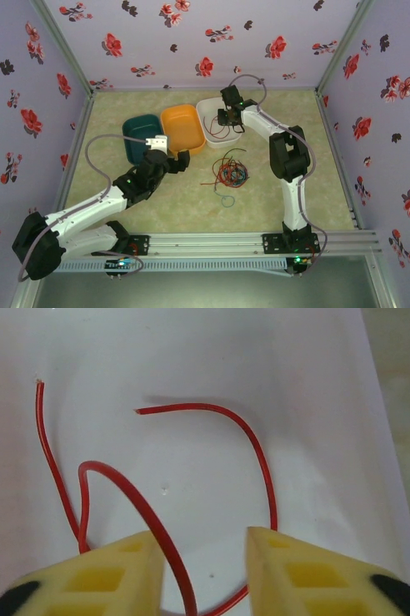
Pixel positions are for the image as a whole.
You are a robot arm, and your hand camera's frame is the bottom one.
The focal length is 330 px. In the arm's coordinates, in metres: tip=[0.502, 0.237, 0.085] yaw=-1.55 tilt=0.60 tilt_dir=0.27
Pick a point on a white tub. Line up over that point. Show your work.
White tub: at (180, 316)
Spot straight below the gripper: (226, 512)
Gap right in the picture ≈ -0.020 m
Gap up in the picture ≈ 0.097 m
Picture right, in the arm's axes = (cos(yaw), sin(yaw)) = (cos(-1.55), sin(-1.55)) = (0.021, -1.000)
Picture up, in the arm's axes = (-sin(yaw), cos(yaw)) = (1.000, 0.021)
Move = gap right × picture right + gap up × picture up = -0.020 × (0.021, -1.000) + 0.097 × (1.000, 0.021) = (0.097, 0.022) m
Goal = tip + move = (0.502, 0.237) + (0.097, 0.022) = (0.599, 0.259) m
Length of the move = √(0.097² + 0.022²) = 0.099 m
Lined up before moving (within 0.02 m)? 0.099 ≥ 0.02, so no
